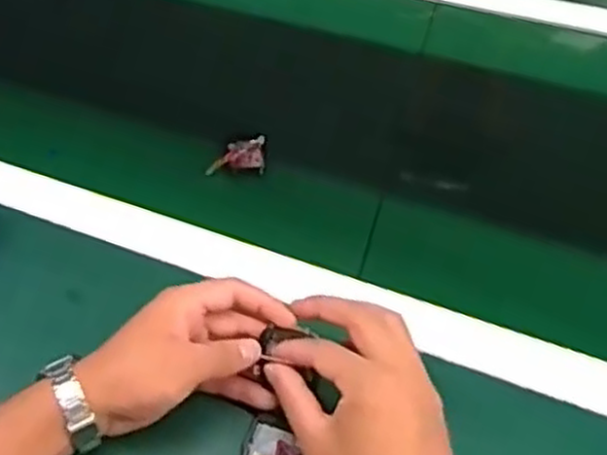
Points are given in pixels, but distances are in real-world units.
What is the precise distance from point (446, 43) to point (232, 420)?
3.005ft

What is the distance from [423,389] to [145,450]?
0.176 m

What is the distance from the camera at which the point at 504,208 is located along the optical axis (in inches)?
52.34

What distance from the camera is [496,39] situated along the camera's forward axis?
1236 millimetres

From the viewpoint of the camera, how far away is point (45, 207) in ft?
3.063

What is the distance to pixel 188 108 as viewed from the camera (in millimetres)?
847

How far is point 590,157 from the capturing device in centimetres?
126.7

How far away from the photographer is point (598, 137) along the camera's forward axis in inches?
49.34

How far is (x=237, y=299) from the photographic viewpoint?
1.534 feet

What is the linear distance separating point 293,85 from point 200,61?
0.385 feet

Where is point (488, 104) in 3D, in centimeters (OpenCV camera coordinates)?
(29.9, -21.1, 128.9)

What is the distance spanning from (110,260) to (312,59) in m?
0.413

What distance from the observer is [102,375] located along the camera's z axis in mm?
429

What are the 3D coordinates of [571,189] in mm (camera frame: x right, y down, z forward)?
(416, -70, 1287)

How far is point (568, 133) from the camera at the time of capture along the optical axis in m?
1.269

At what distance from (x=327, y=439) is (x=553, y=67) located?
97.2 cm

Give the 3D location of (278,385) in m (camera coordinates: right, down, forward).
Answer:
(-0.018, 0.095, 0.459)
